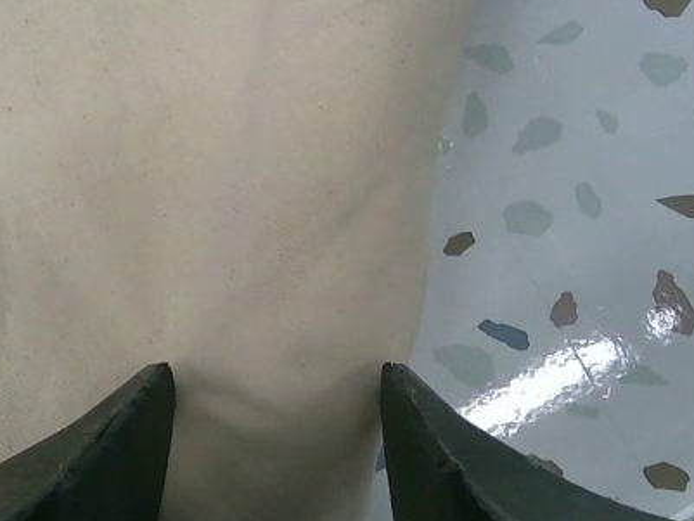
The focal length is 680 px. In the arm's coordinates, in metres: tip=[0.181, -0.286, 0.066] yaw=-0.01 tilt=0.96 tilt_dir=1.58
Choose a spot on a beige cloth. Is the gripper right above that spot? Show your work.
Beige cloth: pixel (99, 108)
Spot straight below the gripper: (281, 377)
Gap right in the picture ≈ -0.057 m
Gap up in the picture ≈ 0.076 m
Picture right, in the arm's axes = (cos(yaw), sin(yaw)) = (cos(-0.01), sin(-0.01)) = (1.000, -0.010)
Picture up, in the arm's axes = (-sin(yaw), cos(yaw)) = (0.010, 1.000)
Move = gap right × picture right + gap up × picture up = -0.057 × (1.000, -0.010) + 0.076 × (0.010, 1.000) = (-0.056, 0.077) m
Target = tip + move = (0.181, -0.286) + (-0.056, 0.077) = (0.125, -0.209) m
Distance to move = √((-0.056)² + 0.077²) = 0.095 m
Lined up (within 0.02 m)? 0.095 ≥ 0.02, so no
